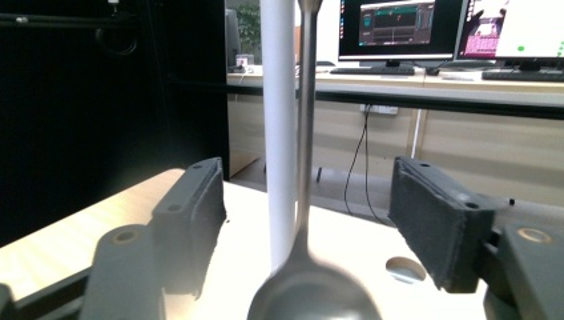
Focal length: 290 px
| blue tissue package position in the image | not in frame |
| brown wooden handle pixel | no brown wooden handle in view |
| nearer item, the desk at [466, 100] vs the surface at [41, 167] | the desk at [466, 100] |
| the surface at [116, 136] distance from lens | 1.396 m |
